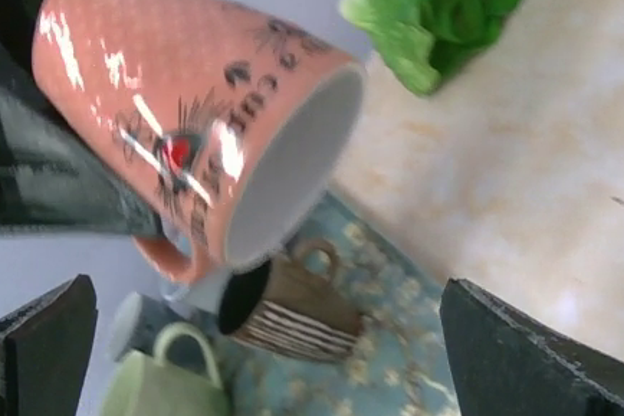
Would it be incorrect to say the brown mug located at (288, 314) sits farther from the lens than the salmon-orange mug located at (207, 98)? no
If pixels are streamed from the bottom row upward, does the salmon-orange mug located at (207, 98) arrive before the brown mug located at (288, 314)? no
Looking from the bottom of the picture upward, is the brown mug located at (288, 314) seen earlier than the salmon-orange mug located at (207, 98)? yes
Is a small rightward camera yaw a good way to centre the salmon-orange mug located at (207, 98)? no
Moving the brown mug located at (288, 314) and the salmon-orange mug located at (207, 98) only sideways so that one eclipses the other as seen from the camera, which does the eclipsing, the brown mug located at (288, 314) or the salmon-orange mug located at (207, 98)? the salmon-orange mug
